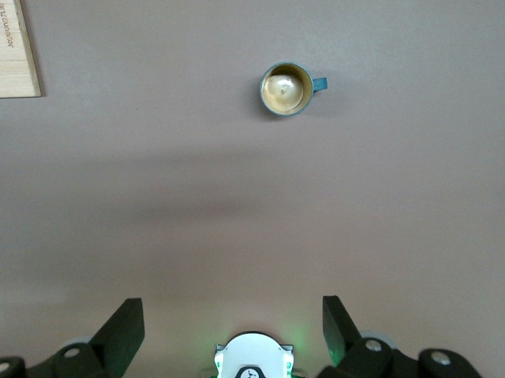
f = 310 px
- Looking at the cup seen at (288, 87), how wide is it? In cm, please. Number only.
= 9.2
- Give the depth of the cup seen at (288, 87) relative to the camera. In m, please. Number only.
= 0.557
